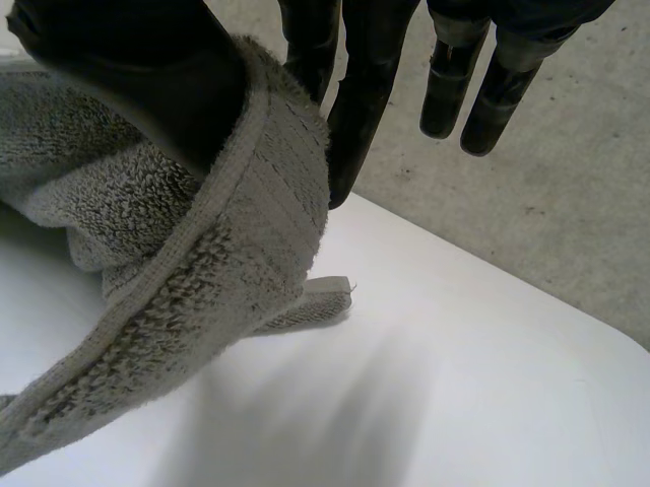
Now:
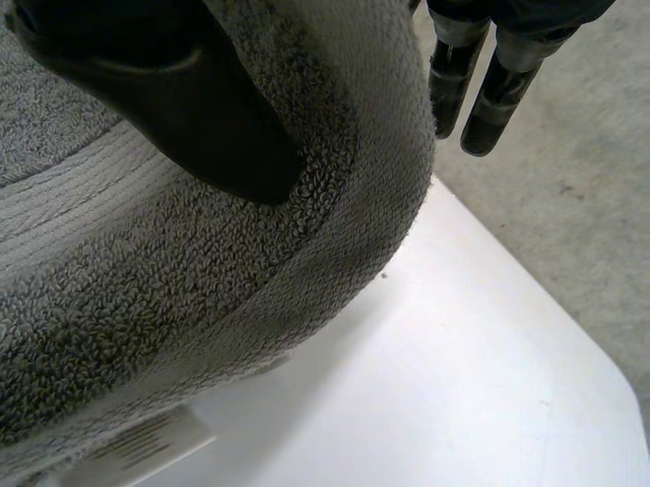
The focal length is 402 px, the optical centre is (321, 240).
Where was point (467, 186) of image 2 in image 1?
[453, 230]
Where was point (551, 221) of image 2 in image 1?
[528, 237]
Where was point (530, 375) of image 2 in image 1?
[562, 364]
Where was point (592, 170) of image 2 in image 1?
[543, 190]
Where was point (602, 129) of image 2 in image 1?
[537, 159]
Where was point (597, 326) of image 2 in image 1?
[598, 307]
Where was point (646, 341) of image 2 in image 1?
[639, 307]
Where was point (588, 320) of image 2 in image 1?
[589, 305]
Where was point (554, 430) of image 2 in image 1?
[596, 400]
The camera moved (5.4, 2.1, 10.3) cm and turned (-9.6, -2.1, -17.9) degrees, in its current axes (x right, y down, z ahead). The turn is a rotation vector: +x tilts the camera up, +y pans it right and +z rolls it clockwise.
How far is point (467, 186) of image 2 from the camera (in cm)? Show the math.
In image 1: (453, 230)
Lens distortion: small
Without the rotation = (453, 230) rotated by (9.6, 2.1, 17.9) degrees = (478, 207)
Disparity in y = 207 - 186 = 21 px
Pixels from centre = 207 - 240 = -33 px
Depth = (focal length * move down - pixels from centre * move ahead) / disparity = (402 * 2.1 - (-33) * 10.3) / 21 = (844.2 - (-339.9)) / 21 = 1184.1 / 21 = 56.4 cm
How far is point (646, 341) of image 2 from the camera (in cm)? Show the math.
In image 1: (639, 307)
Lens distortion: small
Without the rotation = (639, 307) rotated by (9.6, 2.1, 17.9) degrees = (626, 337)
Disparity in x = 626 - 646 = -20 px
Pixels from centre = 626 - 321 = 305 px
Depth = (focal length * move right - pixels from centre * move ahead) / disparity = (402 * 5.4 - 305 * 10.3) / (-20) = (2170.8 - 3141.5) / (-20) = -970.7 / (-20) = 48.5 cm
